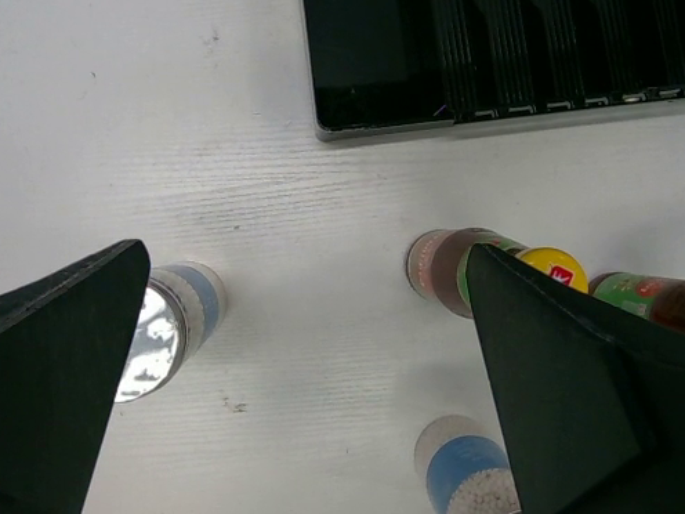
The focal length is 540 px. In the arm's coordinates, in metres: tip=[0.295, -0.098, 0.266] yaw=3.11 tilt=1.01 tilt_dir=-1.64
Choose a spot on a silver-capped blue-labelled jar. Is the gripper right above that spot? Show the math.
Silver-capped blue-labelled jar: at (184, 303)
Spot straight below the gripper: (297, 256)
Offset right in the image ≈ -0.058 m
Offset up in the image ≈ -0.026 m
Image right, in the arm's axes = (cos(yaw), sin(yaw)) = (cos(3.11), sin(3.11)) = (-1.000, 0.032)
Image up, in the arm's axes = (-sin(yaw), cos(yaw)) = (-0.032, -1.000)
Move = offset right * image right + offset up * image up = -0.058 * (-1.000, 0.032) + (-0.026) * (-0.032, -1.000) = (0.059, 0.024) m
Target = tip + move = (0.295, -0.098) + (0.059, 0.024) = (0.354, -0.074) m
Length of the move = sqrt(0.059^2 + 0.024^2) = 0.064 m
Lined up (within 0.02 m)? 0.064 >= 0.02, so no
